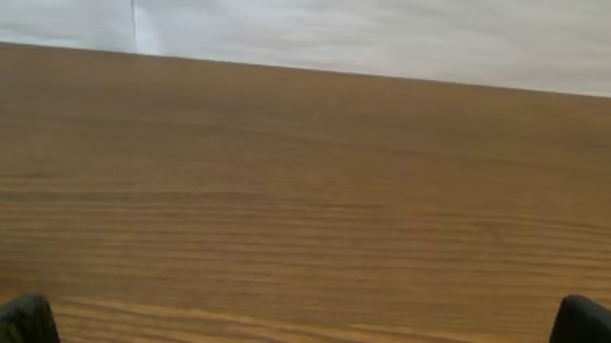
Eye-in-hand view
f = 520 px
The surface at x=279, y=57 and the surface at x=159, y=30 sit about 146 mm from each other.
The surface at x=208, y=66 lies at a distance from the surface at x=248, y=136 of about 167 mm.
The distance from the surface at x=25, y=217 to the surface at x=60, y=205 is 25 mm.
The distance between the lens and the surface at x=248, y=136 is 486 mm.
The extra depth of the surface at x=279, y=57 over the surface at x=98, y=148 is 166 mm.
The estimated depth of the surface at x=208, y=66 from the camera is 612 mm.
